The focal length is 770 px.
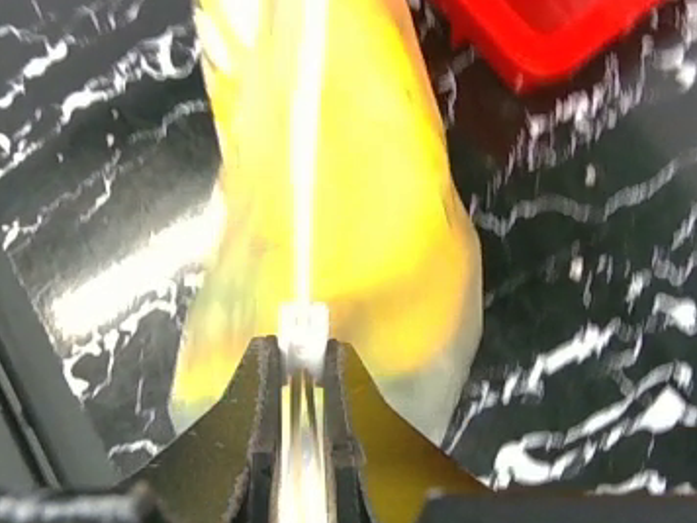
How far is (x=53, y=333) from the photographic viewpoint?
0.406 meters

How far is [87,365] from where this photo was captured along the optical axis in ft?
1.320

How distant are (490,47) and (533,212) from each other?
0.281 feet

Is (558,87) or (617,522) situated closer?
(617,522)

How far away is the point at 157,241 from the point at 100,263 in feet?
0.110

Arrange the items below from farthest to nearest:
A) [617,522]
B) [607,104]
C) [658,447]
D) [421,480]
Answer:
[607,104]
[658,447]
[421,480]
[617,522]

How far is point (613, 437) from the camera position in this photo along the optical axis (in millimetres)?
379

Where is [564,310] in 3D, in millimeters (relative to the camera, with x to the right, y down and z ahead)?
(108, 24, 389)

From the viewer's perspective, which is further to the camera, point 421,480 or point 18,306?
point 18,306

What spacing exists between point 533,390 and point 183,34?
0.269 m

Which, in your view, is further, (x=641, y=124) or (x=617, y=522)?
(x=641, y=124)

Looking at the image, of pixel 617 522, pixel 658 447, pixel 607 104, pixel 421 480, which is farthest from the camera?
pixel 607 104

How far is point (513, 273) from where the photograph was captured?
39.4cm

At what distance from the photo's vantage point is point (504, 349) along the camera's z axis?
38.8cm

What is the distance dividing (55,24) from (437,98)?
22.3 cm

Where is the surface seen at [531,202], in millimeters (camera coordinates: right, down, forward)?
(94, -30, 398)

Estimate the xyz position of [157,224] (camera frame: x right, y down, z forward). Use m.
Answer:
(-0.103, -0.020, 0.411)

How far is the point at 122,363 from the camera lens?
0.401 m

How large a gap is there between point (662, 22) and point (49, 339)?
367 millimetres

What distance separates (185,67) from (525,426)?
0.263m

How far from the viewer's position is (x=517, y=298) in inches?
15.42

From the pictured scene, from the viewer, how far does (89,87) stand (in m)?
0.425

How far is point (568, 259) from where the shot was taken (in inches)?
15.46
